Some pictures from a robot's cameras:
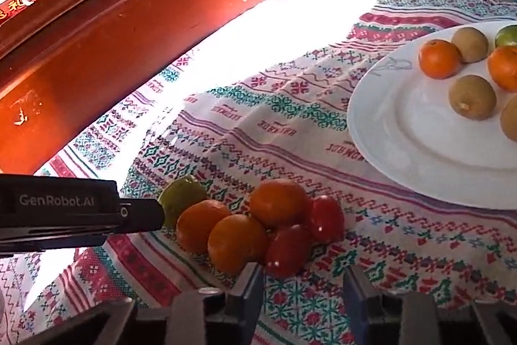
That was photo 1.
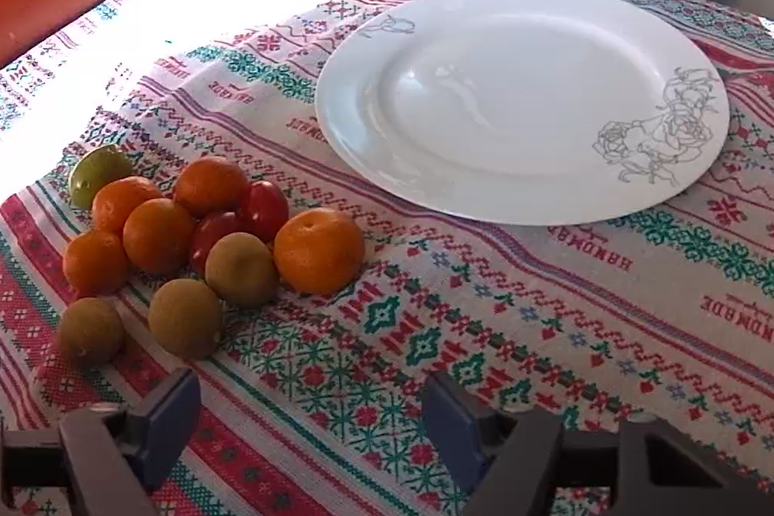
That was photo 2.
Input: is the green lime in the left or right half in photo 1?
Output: right
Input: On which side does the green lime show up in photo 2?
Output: left
